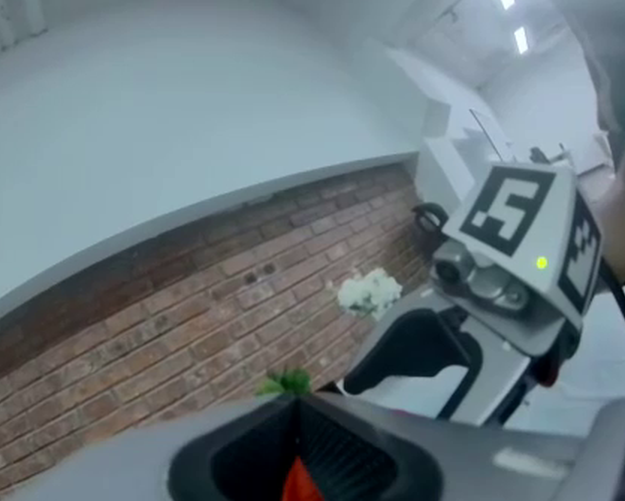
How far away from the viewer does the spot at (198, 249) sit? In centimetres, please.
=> 64.2 centimetres
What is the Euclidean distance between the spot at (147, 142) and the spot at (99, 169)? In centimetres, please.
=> 15.8 centimetres
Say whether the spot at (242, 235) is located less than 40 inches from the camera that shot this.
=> yes
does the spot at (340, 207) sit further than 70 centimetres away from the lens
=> yes
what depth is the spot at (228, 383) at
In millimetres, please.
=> 562 millimetres
